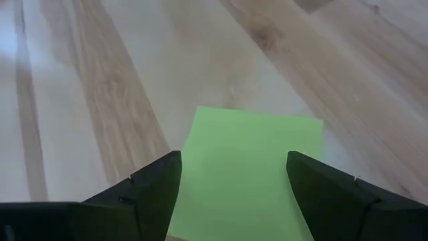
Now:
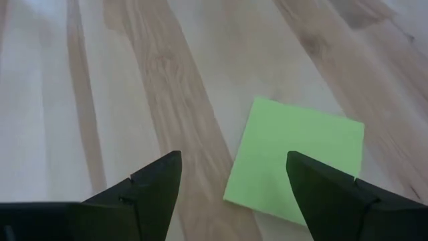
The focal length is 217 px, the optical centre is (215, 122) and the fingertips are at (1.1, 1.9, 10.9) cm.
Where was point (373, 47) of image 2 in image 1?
[333, 27]
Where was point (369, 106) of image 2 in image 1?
[336, 93]
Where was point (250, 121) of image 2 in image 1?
[192, 133]
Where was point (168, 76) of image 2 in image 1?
[114, 101]
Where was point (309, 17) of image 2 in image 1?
[258, 7]
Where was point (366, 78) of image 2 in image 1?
[330, 63]
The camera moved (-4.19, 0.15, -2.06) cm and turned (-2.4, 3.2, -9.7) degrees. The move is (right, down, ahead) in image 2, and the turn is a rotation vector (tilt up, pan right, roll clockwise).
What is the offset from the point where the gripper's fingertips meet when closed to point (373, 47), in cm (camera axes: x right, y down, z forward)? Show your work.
In image 1: (333, 27)
Lens distortion: small
Corrected for the turn = (333, 27) rotated by (2.4, -3.2, 9.7) degrees = (334, 39)
Parallax in x = 334 - 373 = -39 px
Pixels from centre = 334 - 215 = 119 px
Depth = (focal length · move right - pixels from centre · move ahead) / parallax = (217 · (-4.19) - 119 · (-2.06)) / (-39) = (-909.23 - (-245.14)) / (-39) = -664.09 / (-39) = 17.0 cm
Right of the camera = (x - centre x) · depth / focal length = (373 - 215) · 17.0 / 217 = 12.4 cm
Down from the camera = (y - centre y) · depth / focal length = (47 - 122) · 17.0 / 217 = -5.9 cm
From the fingertips = (right, down, depth) - fingertips = (12.4, -5.9, 17.0) - (1.1, 1.9, 10.9) = (11.3, -7.8, 6.1) cm
If I closed now, would that point be between the fingertips? no
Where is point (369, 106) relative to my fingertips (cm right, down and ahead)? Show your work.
In image 1: (336, 93)
Lens distortion: small
Corrected for the turn = (336, 93) rotated by (2.4, -3.2, 9.7) degrees = (325, 104)
Parallax in x = 325 - 369 = -44 px
Pixels from centre = 325 - 215 = 110 px
Depth = (focal length · move right - pixels from centre · move ahead) / parallax = (217 · (-4.19) - 110 · (-2.06)) / (-44) = (-909.23 - (-226.6)) / (-44) = -682.63 / (-44) = 15.5 cm
Right of the camera = (x - centre x) · depth / focal length = (369 - 215) · 15.5 / 217 = 11.0 cm
Down from the camera = (y - centre y) · depth / focal length = (106 - 122) · 15.5 / 217 = -1.1 cm
From the fingertips = (right, down, depth) - fingertips = (11.0, -1.1, 15.5) - (1.1, 1.9, 10.9) = (9.9, -3.0, 4.6) cm
If I closed now, would that point be between the fingertips? no
